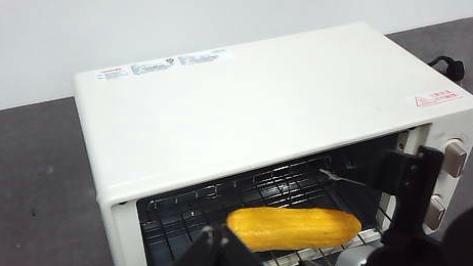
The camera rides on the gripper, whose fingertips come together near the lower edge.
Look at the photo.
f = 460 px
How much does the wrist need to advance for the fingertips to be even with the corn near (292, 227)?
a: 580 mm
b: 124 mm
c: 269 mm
c

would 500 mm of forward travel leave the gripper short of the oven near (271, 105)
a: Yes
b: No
b

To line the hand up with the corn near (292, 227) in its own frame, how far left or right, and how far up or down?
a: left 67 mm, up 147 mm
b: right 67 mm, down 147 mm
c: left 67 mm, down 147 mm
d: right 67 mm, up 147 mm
b

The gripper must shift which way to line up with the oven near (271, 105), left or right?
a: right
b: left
a

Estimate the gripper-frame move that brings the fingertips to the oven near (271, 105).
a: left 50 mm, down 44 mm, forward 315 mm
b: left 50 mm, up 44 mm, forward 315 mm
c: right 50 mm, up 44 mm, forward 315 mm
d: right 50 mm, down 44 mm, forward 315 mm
d

